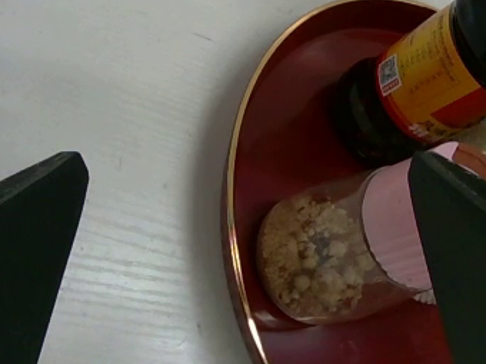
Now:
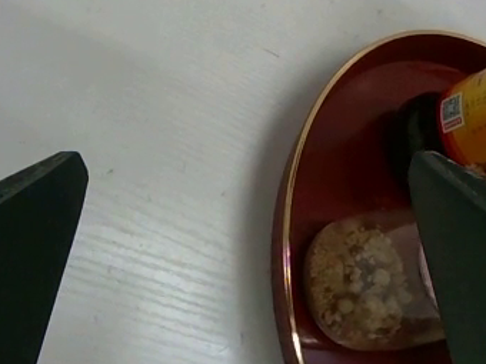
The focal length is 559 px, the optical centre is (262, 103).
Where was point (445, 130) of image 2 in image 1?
[384, 93]
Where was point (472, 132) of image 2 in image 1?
[410, 91]
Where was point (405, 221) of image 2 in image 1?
[355, 188]
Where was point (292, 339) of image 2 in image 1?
[249, 326]
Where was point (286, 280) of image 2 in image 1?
[235, 267]
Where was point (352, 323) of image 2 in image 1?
[311, 298]
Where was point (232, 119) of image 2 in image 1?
[167, 108]
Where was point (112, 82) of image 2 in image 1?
[33, 85]
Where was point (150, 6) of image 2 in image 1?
[68, 2]
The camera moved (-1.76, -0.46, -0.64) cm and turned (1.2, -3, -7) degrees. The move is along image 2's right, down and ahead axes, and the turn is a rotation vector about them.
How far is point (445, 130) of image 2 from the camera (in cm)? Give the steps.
In image 1: (384, 93)
Lens distortion: small
With the camera's turn undone = (384, 93) rotated by (-1.2, 3, 7) degrees = (415, 122)
Disparity in x = 415 - 445 = -30 px
Pixels from centre = 415 - 262 = 153 px
Depth = (focal length · move right - pixels from centre · move ahead) / disparity = (559 · (-1.76) - 153 · (-0.64)) / (-30) = (-983.84 - (-97.92)) / (-30) = -885.92 / (-30) = 29.5 cm
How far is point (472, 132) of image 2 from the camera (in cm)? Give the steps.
In image 1: (410, 91)
Lens distortion: small
With the camera's turn undone = (410, 91) rotated by (-1.2, 3, 7) degrees = (441, 123)
Disparity in x = 441 - 472 = -31 px
Pixels from centre = 441 - 262 = 179 px
Depth = (focal length · move right - pixels from centre · move ahead) / disparity = (559 · (-1.76) - 179 · (-0.64)) / (-31) = (-983.84 - (-114.56)) / (-31) = -869.28 / (-31) = 28.0 cm
